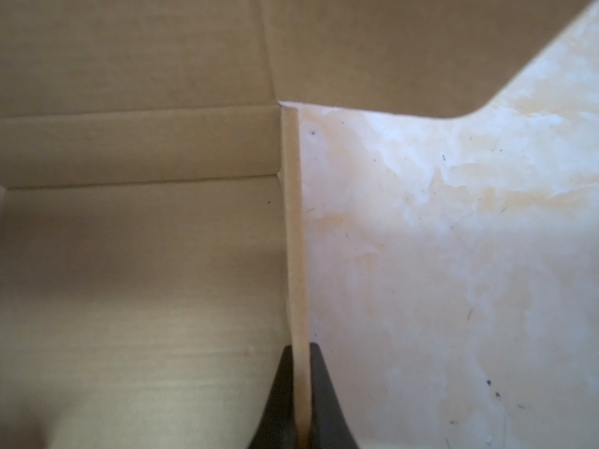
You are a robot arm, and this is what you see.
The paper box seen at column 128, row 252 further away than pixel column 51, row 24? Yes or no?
yes
